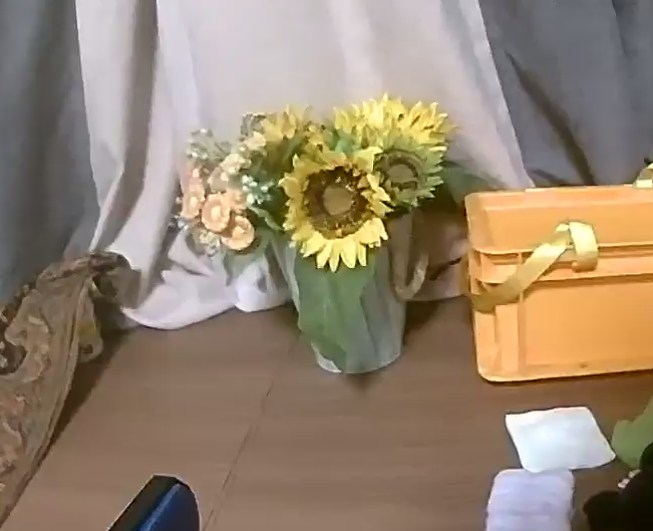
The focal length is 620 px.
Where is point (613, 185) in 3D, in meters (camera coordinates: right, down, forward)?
(0.325, -0.097, 0.649)

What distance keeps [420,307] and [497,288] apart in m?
0.23

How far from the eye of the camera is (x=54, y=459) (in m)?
0.57

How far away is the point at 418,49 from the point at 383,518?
0.48 meters

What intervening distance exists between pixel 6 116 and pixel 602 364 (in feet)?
2.58

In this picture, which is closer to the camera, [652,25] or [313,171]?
[313,171]

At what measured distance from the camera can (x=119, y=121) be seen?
73.7cm

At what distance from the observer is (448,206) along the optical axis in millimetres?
660

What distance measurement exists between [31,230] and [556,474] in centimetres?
75.3

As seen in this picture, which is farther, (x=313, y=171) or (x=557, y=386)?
(x=557, y=386)

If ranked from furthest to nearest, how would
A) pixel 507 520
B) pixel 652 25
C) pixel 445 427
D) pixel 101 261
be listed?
1. pixel 101 261
2. pixel 652 25
3. pixel 445 427
4. pixel 507 520

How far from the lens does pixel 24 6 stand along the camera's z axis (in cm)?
69.8

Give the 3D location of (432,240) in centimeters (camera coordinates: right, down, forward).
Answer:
(12.6, -3.0, 72.8)

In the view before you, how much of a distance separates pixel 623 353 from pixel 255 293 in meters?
0.47

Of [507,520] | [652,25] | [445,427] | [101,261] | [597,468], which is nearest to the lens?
[507,520]

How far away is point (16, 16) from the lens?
0.70 meters

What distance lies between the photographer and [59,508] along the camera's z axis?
500 mm

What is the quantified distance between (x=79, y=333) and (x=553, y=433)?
0.57 m

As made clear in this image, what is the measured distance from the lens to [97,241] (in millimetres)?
801

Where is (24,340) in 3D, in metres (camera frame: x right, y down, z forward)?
(-0.377, 0.084, 0.693)

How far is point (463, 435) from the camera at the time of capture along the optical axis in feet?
1.68

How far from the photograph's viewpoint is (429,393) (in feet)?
1.90

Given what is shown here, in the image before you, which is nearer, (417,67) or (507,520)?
(507,520)
